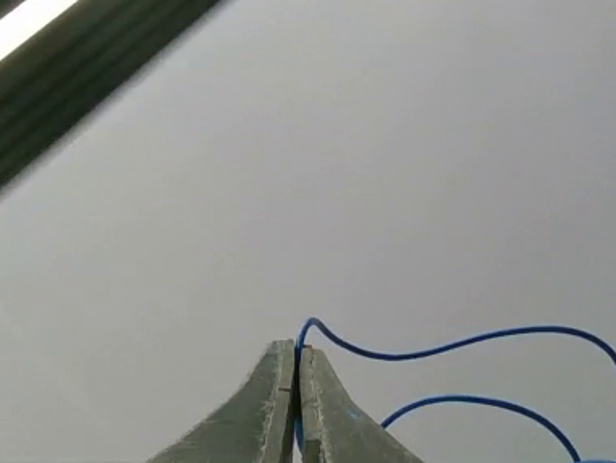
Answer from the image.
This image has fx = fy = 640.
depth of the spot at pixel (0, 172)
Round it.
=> 2.69 m
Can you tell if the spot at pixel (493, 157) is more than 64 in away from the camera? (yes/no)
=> no
